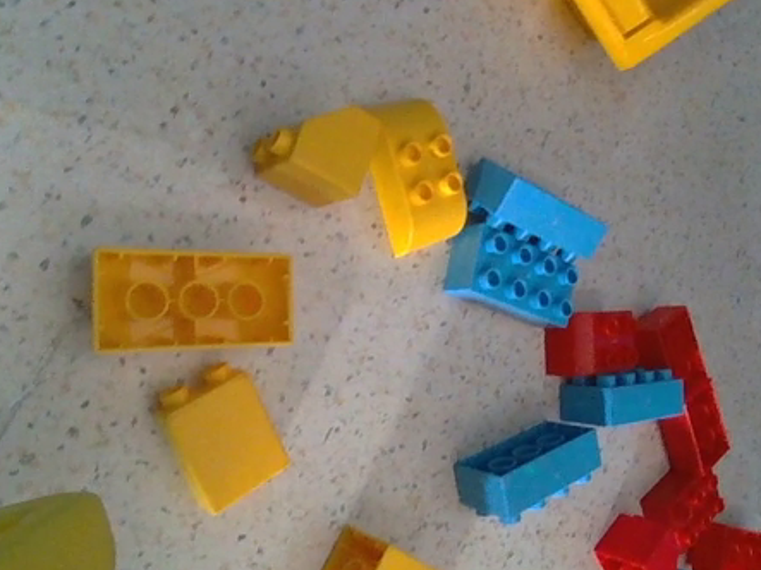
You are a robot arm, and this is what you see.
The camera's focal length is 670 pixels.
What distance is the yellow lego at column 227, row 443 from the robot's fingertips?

Looks like 0.150 m.

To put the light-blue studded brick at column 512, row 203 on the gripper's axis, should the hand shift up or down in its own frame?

The gripper should go down.

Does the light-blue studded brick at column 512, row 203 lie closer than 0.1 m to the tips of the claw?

no

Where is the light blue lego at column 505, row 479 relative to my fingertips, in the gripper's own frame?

Go 0.027 m to the right, 0.125 m down and 0.145 m forward.

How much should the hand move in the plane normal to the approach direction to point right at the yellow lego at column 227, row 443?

The alignment correction needed for the yellow lego at column 227, row 443 in the end effector's frame is 0.072 m to the left and 0.076 m down.

